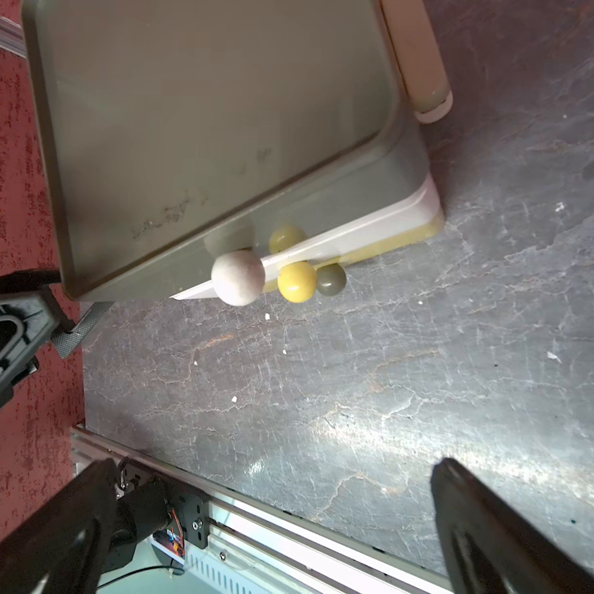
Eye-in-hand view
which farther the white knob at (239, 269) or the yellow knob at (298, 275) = The yellow knob
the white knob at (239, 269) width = 1.1 inches
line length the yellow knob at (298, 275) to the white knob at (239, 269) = 3.0 inches
